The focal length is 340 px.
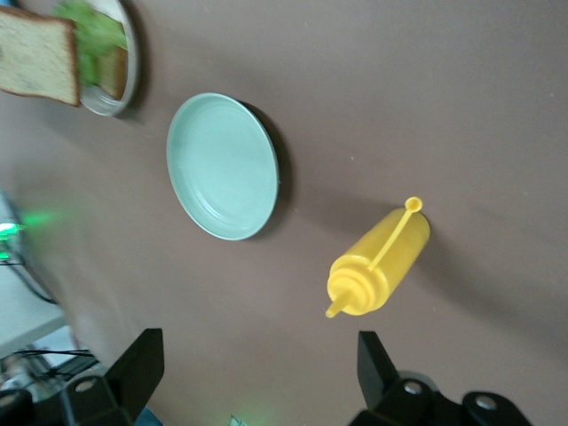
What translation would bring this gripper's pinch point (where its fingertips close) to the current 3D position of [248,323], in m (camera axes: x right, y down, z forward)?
(-0.050, 0.118, 0.394)

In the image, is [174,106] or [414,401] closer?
[414,401]

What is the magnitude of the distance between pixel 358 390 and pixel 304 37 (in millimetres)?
451

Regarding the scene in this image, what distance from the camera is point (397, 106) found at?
1.106ft

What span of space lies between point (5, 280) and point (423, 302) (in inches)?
50.04

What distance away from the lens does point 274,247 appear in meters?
0.480

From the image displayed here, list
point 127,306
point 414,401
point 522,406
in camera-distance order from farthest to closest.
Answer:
point 127,306
point 522,406
point 414,401

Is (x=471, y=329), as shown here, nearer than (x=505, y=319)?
No

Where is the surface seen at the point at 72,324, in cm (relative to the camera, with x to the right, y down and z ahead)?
(-63.2, 32.4, 100.4)

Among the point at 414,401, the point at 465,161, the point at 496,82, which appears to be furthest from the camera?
the point at 465,161

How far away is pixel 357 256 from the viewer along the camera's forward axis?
0.842ft

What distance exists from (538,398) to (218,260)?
0.433 meters

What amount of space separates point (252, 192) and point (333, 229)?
4.86 inches

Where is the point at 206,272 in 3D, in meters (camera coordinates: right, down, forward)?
(-0.135, 0.097, 0.581)

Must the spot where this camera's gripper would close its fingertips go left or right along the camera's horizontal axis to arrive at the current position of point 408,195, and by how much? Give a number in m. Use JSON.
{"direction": "right", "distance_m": 0.138}

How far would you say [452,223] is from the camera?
1.111ft

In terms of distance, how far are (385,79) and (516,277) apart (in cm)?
22.6

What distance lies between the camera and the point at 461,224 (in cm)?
33.4

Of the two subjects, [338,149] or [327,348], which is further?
[327,348]

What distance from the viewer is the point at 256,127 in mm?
427

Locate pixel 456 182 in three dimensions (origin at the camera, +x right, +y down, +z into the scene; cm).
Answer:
(16.2, -3.1, 32.6)

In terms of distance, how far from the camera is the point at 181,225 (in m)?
0.585

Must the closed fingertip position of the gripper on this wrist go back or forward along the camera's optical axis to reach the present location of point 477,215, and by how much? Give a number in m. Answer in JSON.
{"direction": "forward", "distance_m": 0.160}

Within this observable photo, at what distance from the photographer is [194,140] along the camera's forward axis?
49.5 centimetres

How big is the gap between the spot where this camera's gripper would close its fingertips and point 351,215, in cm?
25.7

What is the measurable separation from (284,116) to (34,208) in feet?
2.808

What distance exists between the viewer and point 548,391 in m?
0.331
